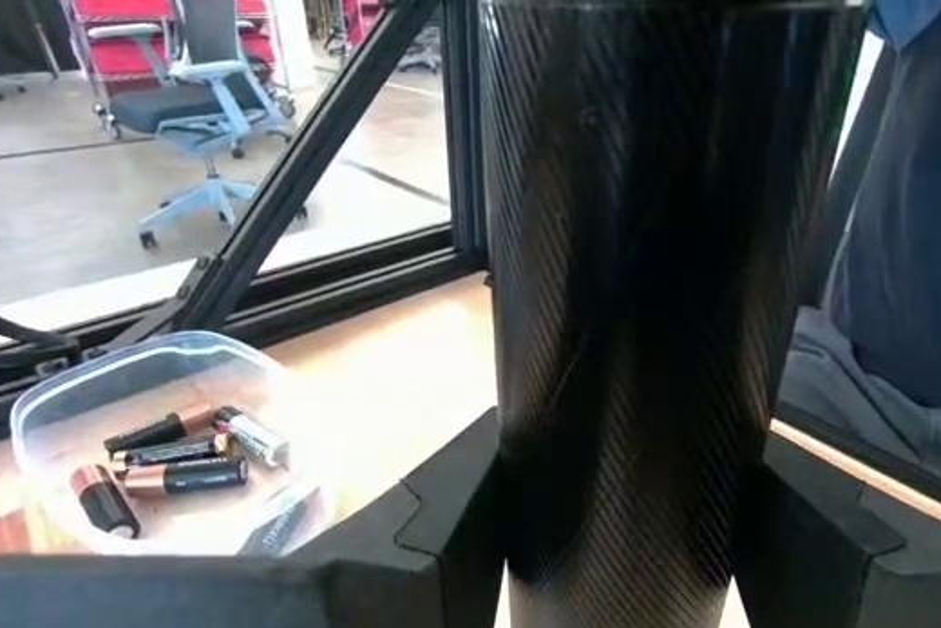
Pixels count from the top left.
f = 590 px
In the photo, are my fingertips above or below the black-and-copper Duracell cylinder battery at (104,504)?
above

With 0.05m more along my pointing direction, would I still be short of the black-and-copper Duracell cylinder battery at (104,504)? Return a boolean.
true

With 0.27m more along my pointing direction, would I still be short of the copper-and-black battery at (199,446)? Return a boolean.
false

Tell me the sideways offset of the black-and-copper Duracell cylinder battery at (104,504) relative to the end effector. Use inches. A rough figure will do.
8 left

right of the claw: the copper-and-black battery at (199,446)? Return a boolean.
false

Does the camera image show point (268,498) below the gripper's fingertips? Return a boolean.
true

